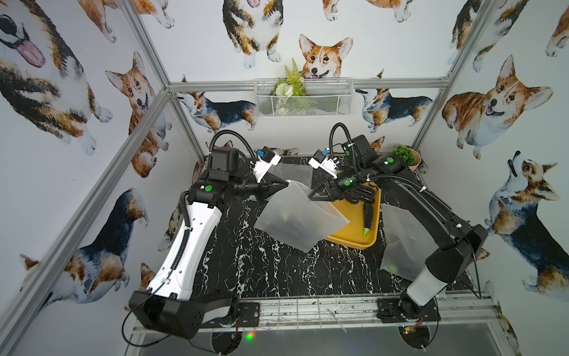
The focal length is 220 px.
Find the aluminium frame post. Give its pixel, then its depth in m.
(65, 238), 0.498 m
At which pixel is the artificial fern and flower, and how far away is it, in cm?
(293, 84), 83.3 cm
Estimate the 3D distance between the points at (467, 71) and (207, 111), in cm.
112.2
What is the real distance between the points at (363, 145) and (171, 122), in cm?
85.9
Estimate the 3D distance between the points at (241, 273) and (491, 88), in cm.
112.6
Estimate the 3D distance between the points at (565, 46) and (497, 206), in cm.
47.8
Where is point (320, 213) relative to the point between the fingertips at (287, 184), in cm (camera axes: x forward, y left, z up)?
-1.2, -9.9, -8.4
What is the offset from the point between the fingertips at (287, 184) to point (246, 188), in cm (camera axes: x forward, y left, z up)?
-8.6, 10.4, -0.6
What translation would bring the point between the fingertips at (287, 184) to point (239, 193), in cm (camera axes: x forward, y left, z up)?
-8.4, 12.1, -2.1
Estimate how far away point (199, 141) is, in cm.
120.4
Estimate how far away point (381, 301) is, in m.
0.78
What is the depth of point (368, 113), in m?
1.09
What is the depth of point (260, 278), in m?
0.83
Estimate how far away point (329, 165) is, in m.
0.63
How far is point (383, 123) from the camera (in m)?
1.14
